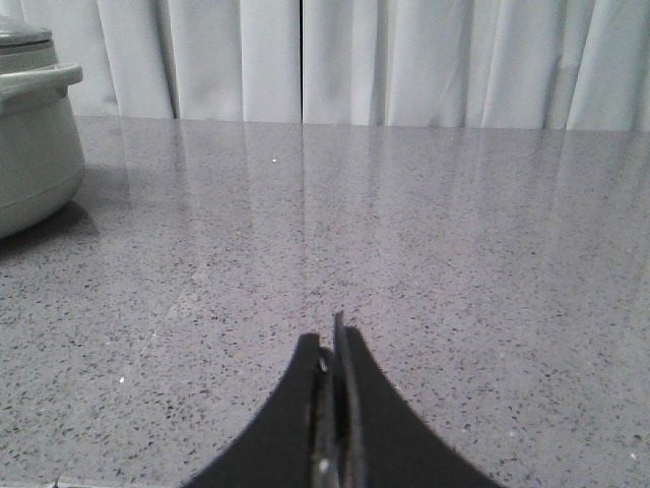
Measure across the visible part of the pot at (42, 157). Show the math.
True span ~ 13.9 cm
Opposite edges: (42, 28), (42, 219)
Span in pixels = 219 - 28 = 191 px
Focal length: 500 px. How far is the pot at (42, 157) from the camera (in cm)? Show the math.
Depth = focal length * true span / span in pixels = 500 * 13.9 / 191 = 36.4 cm
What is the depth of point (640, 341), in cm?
27.3
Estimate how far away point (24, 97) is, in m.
0.33
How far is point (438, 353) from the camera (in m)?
0.26
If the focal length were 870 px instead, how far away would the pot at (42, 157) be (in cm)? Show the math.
Depth = focal length * true span / span in pixels = 870 * 13.9 / 191 = 63.3 cm
